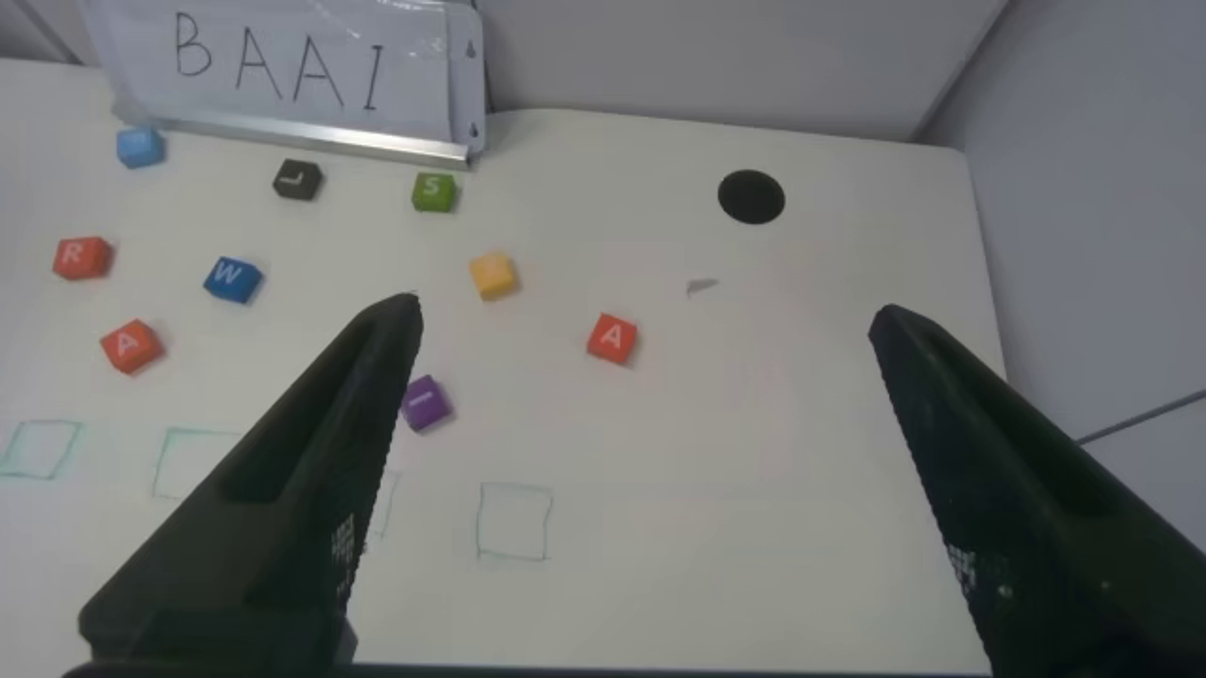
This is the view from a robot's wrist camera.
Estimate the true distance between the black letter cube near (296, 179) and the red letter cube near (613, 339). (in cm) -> 31
